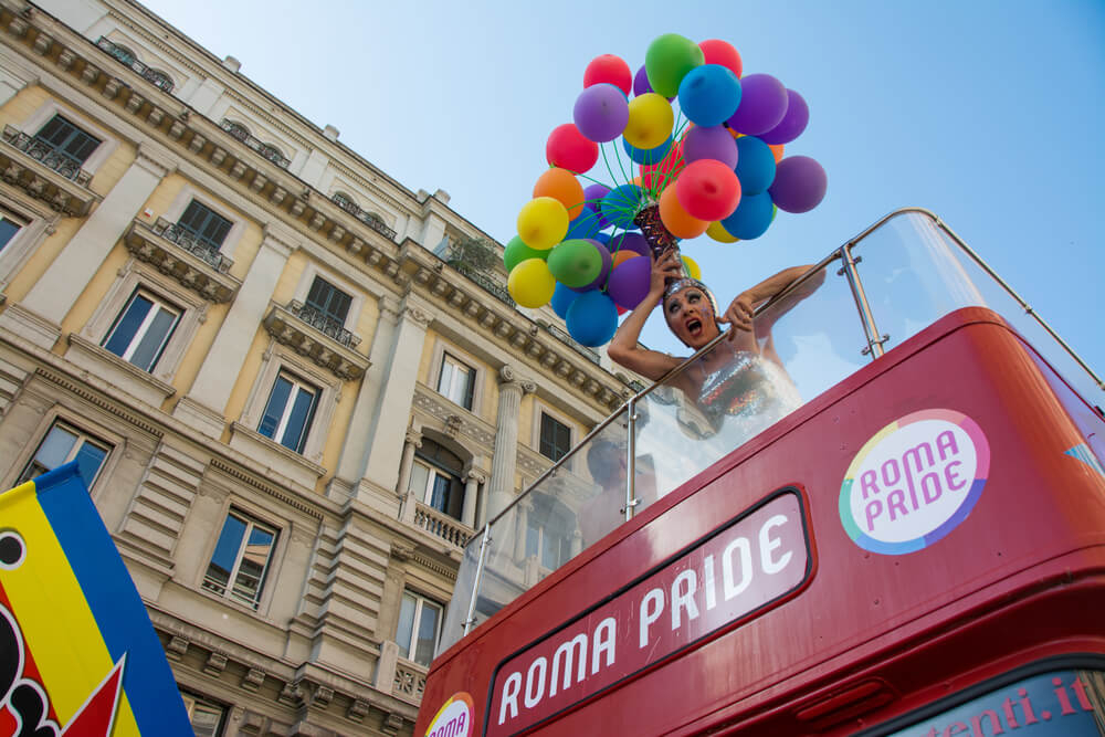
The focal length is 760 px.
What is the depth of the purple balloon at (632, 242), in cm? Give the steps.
Edge pixels: (608, 245), (650, 250)
True span ≈ 37.0 cm
Span in pixels = √((650 − 608)² + (250 − 245)²) = 42 px
Distance = focal length × true span / span in pixels = 760 × 37.0 / 42 = 669.5 cm
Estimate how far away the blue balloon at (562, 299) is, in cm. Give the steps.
Edge pixels: (569, 288), (555, 314)
True span ≈ 25.7 cm
Span in pixels = √((569 − 555)² + (314 − 288)²) = 30 px
Distance = focal length × true span / span in pixels = 760 × 25.7 / 30 = 651.1 cm
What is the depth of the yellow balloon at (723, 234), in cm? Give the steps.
Edge pixels: (710, 223), (733, 243)
True span ≈ 27.4 cm
Span in pixels = √((733 − 710)² + (243 − 223)²) = 30 px
Distance = focal length × true span / span in pixels = 760 × 27.4 / 30 = 694.1 cm
